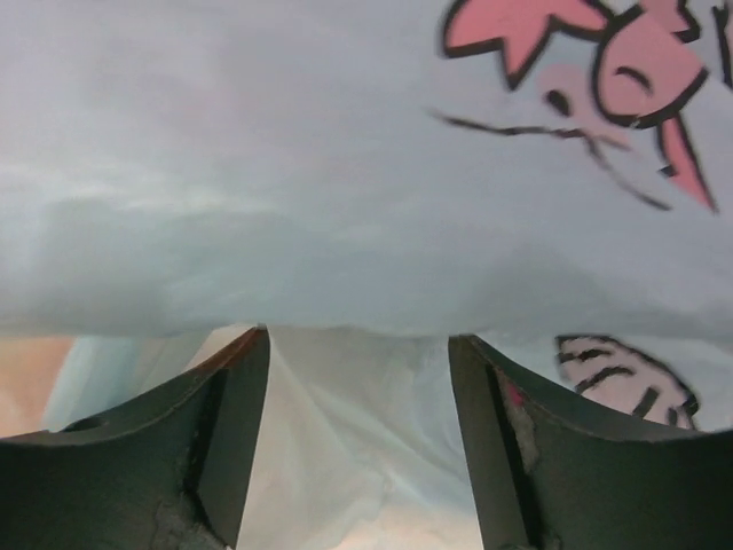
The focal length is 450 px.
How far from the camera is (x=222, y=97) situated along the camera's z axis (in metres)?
0.16

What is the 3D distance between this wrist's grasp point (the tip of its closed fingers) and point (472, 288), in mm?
63

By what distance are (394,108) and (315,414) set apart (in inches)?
6.07

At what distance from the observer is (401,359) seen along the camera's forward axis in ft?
0.75

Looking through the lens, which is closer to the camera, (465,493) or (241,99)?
(241,99)

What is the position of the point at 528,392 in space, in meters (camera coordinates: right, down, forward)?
(0.033, 0.024, 0.091)

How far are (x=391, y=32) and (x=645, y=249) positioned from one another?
0.432ft

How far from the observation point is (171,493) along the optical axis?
0.07m

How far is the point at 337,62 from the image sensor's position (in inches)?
6.43

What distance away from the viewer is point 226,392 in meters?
0.10

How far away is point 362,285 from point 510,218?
6.6 centimetres

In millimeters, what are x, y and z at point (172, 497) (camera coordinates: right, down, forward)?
(-32, 37, 75)

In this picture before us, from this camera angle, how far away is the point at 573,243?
0.18 metres

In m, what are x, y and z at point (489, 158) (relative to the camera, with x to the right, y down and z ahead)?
(0.049, -0.046, 0.175)

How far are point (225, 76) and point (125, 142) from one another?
0.04 meters

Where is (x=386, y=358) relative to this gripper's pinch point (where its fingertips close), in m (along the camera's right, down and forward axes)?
(0.013, 0.021, 0.080)

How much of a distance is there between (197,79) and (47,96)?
54 mm

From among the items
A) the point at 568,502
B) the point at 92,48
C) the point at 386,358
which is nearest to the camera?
the point at 568,502

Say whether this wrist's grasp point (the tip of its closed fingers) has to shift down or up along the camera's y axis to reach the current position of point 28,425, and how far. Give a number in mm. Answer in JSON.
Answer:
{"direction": "down", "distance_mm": 51}

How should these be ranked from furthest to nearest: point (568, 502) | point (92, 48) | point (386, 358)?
point (386, 358)
point (92, 48)
point (568, 502)

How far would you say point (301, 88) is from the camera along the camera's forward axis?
16.4cm

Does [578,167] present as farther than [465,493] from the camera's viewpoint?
No

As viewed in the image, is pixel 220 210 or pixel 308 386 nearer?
pixel 220 210

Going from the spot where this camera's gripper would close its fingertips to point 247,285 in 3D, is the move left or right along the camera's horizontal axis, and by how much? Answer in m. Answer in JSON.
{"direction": "left", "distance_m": 0.046}

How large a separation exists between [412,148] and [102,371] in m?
0.15

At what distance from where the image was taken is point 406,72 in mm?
166

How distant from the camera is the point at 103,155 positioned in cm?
16.4
